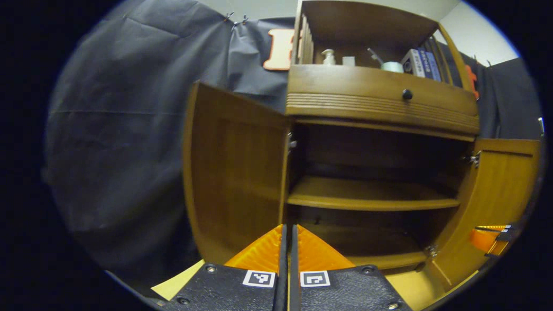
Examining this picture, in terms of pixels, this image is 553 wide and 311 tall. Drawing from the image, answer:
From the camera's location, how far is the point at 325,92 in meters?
0.325

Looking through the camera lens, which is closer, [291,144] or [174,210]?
[291,144]

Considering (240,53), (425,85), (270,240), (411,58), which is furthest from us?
(240,53)

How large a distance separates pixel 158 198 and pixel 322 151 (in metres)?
0.658

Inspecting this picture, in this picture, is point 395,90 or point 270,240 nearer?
point 270,240

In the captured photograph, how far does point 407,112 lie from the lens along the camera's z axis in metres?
0.271

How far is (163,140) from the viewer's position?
0.459 metres

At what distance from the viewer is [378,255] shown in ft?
1.328

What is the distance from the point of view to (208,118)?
0.157 m

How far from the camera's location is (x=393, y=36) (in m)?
0.426

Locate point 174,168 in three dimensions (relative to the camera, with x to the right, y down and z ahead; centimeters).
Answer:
(-35.0, 5.3, 50.1)

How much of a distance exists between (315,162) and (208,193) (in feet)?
1.866

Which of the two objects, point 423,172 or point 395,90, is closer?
point 395,90

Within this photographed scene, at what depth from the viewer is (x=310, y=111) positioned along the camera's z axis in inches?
13.35

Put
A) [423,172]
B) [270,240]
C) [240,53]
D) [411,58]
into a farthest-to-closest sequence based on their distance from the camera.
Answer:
[240,53] > [423,172] > [411,58] > [270,240]

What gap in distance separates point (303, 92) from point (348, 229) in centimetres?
64.6

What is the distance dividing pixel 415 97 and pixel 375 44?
0.562m

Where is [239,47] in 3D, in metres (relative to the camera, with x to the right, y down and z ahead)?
(-0.218, -0.651, 0.726)

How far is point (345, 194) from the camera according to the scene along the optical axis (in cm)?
42.7

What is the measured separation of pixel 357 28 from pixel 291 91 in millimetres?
556

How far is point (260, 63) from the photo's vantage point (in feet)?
2.478

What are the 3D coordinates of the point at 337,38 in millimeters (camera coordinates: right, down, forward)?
(271, -628, 577)

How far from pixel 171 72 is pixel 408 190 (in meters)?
0.933
